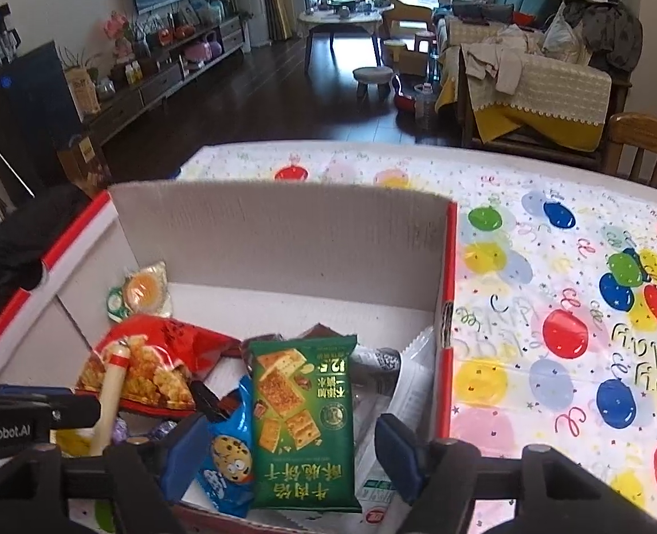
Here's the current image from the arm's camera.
Question: What's the camera's distance to the spot at [436, 50]? (Unit: meters)
Answer: 2.76m.

Question: I'm wondering how far the spot at [496, 39] is from the green cracker packet @ [304, 420]. (Unit: meters)
Answer: 2.27m.

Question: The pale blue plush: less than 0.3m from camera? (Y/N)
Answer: Pale blue plush not visible.

Question: distance from camera to the box @ [278, 236]? (Unit: meters)
Answer: 0.33m.

Question: Checking: how far is the spot at [412, 57] from my camera right now? (Unit: meters)
Answer: 2.75m.

Question: balloon tablecloth visible? (Y/N)
Answer: Y.

